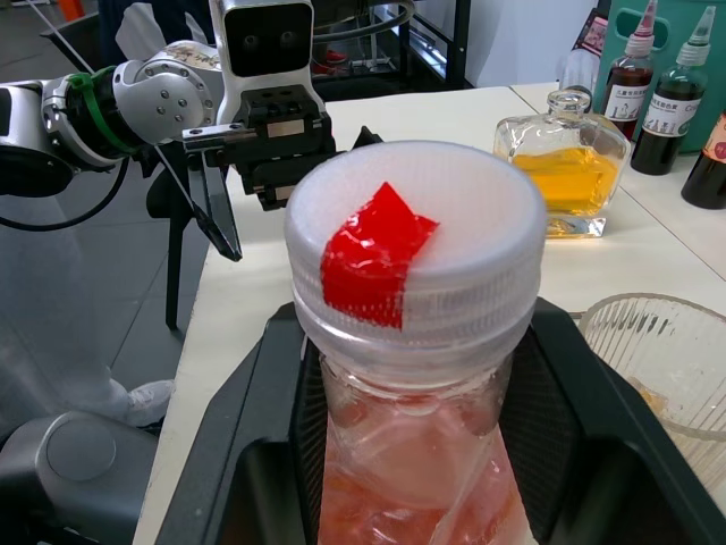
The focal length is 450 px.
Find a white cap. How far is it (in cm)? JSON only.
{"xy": [472, 281], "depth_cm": 5.4}
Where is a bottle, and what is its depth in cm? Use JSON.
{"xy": [682, 84], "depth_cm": 39.5}
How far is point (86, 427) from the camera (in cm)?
38.2
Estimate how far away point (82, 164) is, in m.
0.326
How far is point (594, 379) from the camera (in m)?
0.061
